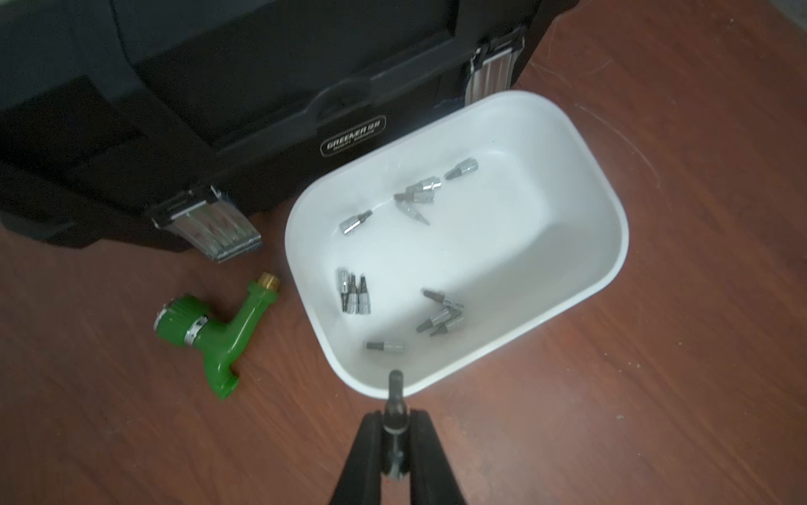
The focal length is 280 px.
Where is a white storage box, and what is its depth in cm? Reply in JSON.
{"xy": [522, 246], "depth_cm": 27.3}
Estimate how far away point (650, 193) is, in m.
0.283
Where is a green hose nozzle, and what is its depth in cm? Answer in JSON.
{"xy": [186, 325], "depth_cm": 24.0}
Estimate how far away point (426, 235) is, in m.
0.278
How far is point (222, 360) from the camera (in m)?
0.247
